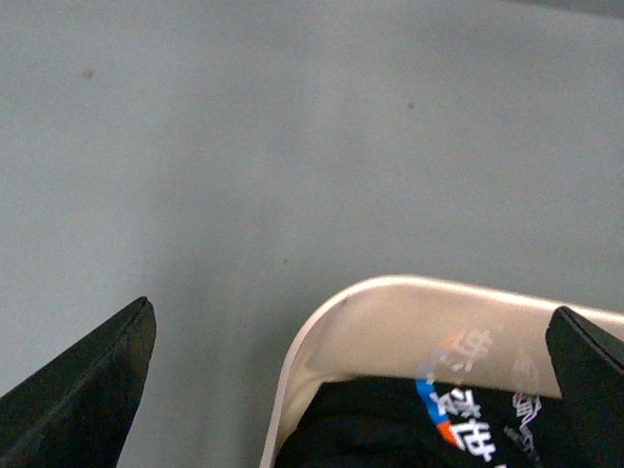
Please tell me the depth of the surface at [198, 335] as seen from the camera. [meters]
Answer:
0.40
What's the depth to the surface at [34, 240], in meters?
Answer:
0.43
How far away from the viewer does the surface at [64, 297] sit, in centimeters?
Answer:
41
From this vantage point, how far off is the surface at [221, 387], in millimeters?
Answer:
387
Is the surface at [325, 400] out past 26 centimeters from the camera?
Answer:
Yes.
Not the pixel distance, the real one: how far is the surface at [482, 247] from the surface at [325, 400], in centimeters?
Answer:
22
